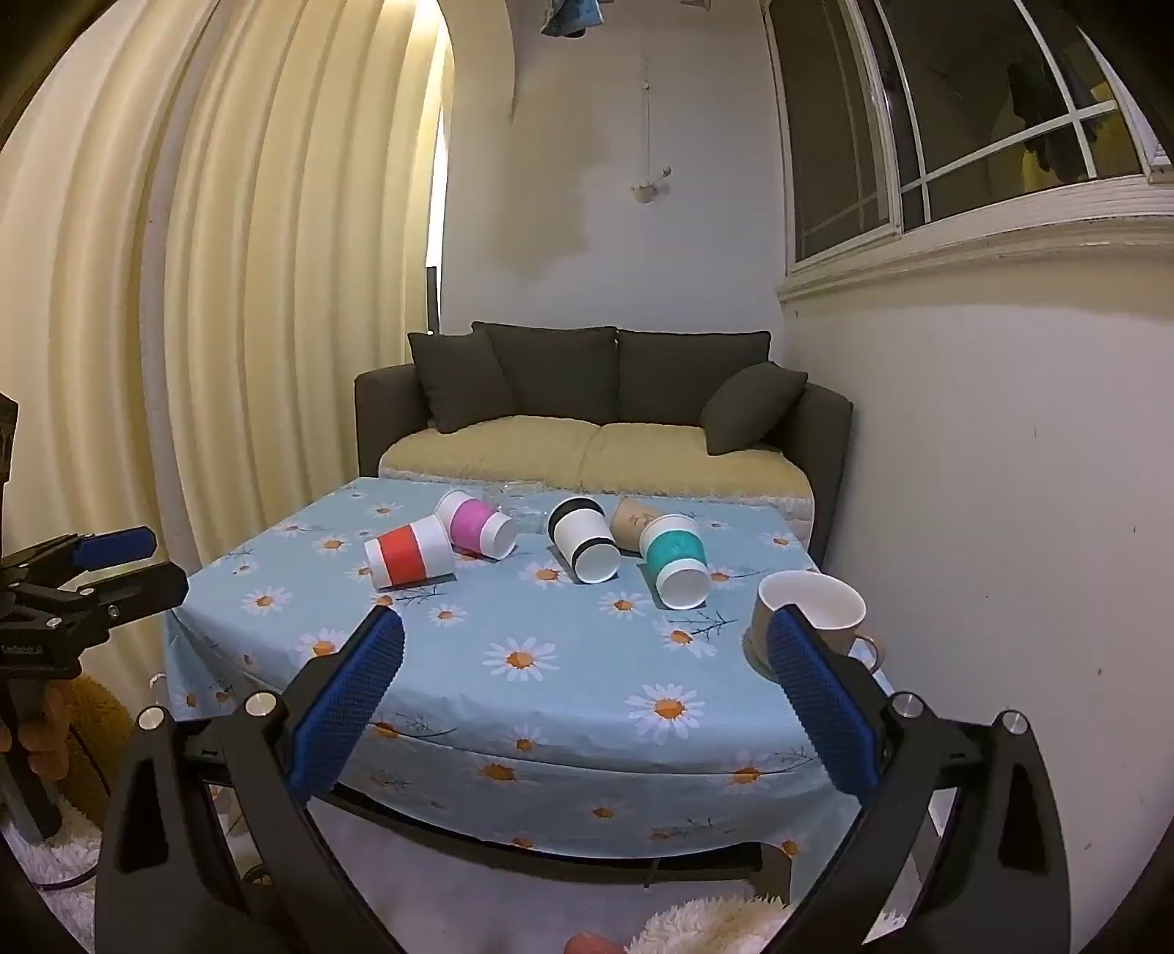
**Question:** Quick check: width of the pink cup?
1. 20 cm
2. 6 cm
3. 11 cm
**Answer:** 2

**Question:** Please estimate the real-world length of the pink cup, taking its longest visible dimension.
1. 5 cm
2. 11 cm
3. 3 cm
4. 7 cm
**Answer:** 2

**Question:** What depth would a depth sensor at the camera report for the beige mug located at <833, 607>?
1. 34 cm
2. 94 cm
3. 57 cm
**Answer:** 1

